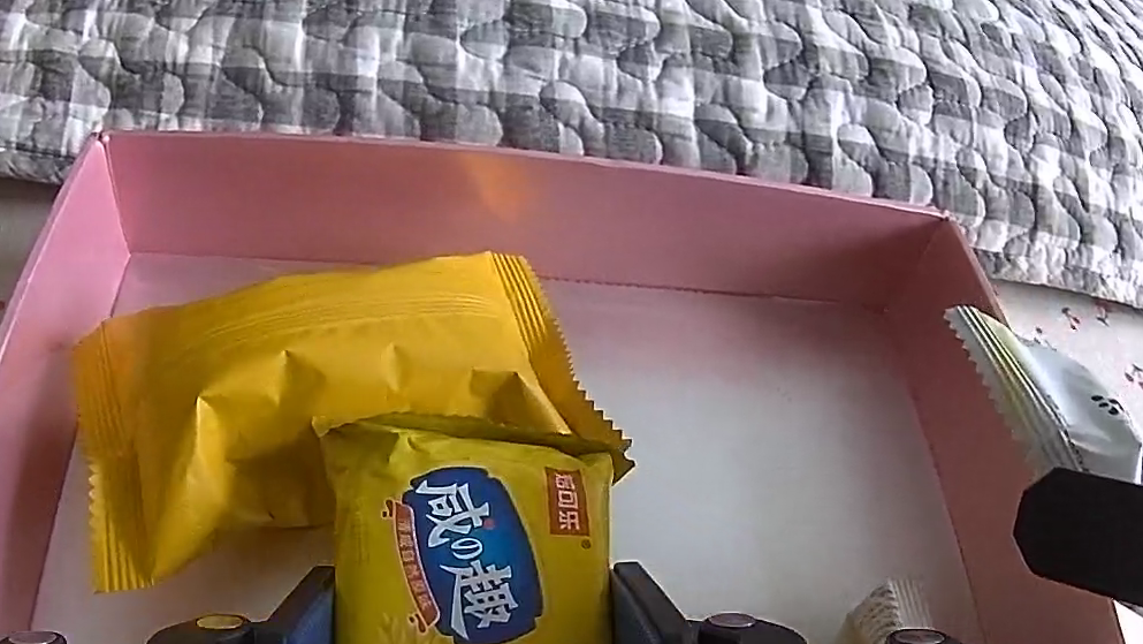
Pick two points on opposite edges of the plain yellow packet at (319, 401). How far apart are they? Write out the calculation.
Physical size ≈ 10.9 cm
Endpoints: (90, 463), (561, 336)
Size in pixels = √((561 − 90)² + (463 − 336)²) = 488 px
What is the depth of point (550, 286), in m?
0.250
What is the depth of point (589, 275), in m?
0.251
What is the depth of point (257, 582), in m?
0.187
